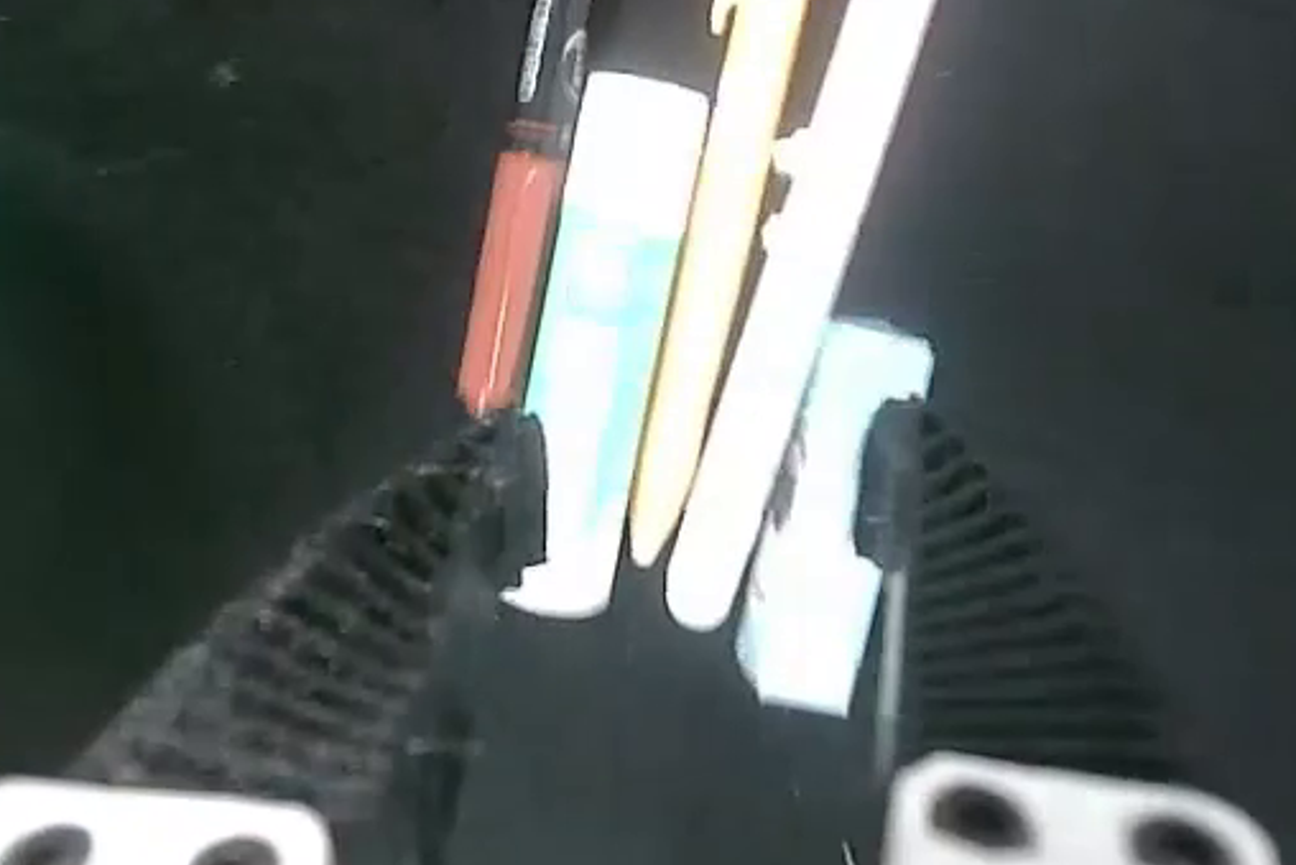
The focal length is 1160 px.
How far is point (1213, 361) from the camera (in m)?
0.205
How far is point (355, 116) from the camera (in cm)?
19.7
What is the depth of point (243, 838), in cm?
7.4
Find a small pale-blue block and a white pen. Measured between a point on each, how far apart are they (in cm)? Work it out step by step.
Small pale-blue block: pixel (827, 514), depth ≈ 19.2 cm
White pen: pixel (855, 126), depth ≈ 18.9 cm
Gap in the image plane ≈ 6.4 cm
Depth gap = 19.2 − 18.9 = 0.3 cm
Straight-line distance = √(gap in the image plane² + depth gap²) = √(6.4² + 0.3²) = 6.4 cm
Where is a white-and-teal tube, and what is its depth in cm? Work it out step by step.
Location: (603, 310)
Edge pixels: (536, 335), (654, 359)
Apparent span = √((654 − 536)² + (359 − 335)²) = 120 px
True span ≈ 1.9 cm
Depth = focal length × true span / apparent span = 1160 × 1.9 / 120 = 18.4 cm
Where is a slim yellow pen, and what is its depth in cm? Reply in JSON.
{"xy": [753, 77], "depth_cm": 18.9}
